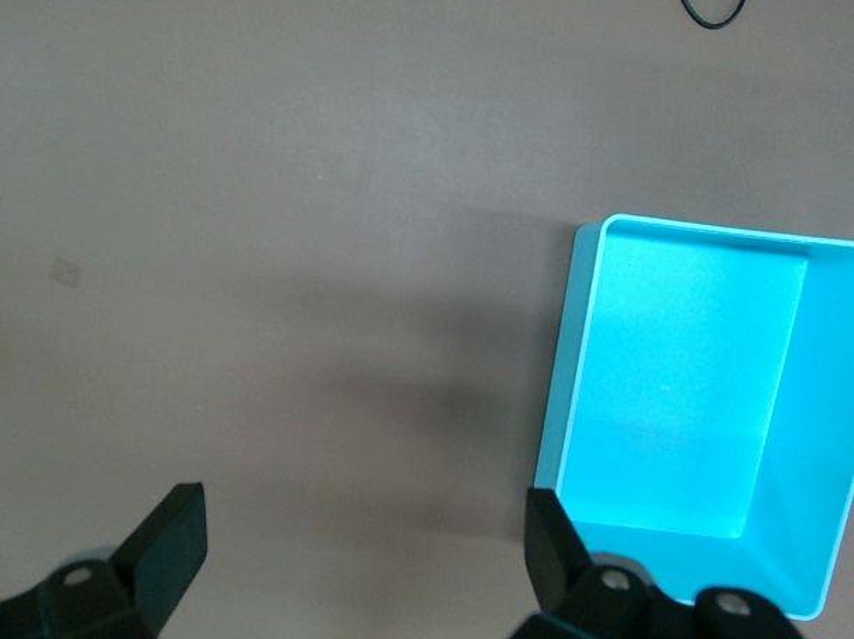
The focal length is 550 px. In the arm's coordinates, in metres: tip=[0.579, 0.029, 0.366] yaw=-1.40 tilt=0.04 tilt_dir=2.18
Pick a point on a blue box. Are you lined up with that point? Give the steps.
Blue box: at (571, 370)
Where the gripper would land: (405, 314)
Gap right in the image ≈ 0.141 m
Gap up in the image ≈ -0.037 m
Image right, in the arm's axes = (cos(yaw), sin(yaw)) = (cos(-1.40), sin(-1.40)) = (0.170, -0.985)
Image up, in the arm's axes = (-sin(yaw), cos(yaw)) = (0.985, 0.170)
Move = gap right * image right + gap up * image up = 0.141 * (0.170, -0.985) + (-0.037) * (0.985, 0.170) = (-0.012, -0.145) m
Goal = tip + move = (0.579, 0.029) + (-0.012, -0.145) = (0.567, -0.116) m
Length of the move = sqrt((-0.012)^2 + (-0.145)^2) = 0.145 m
Lined up (within 0.02 m)? 0.145 >= 0.02, so no
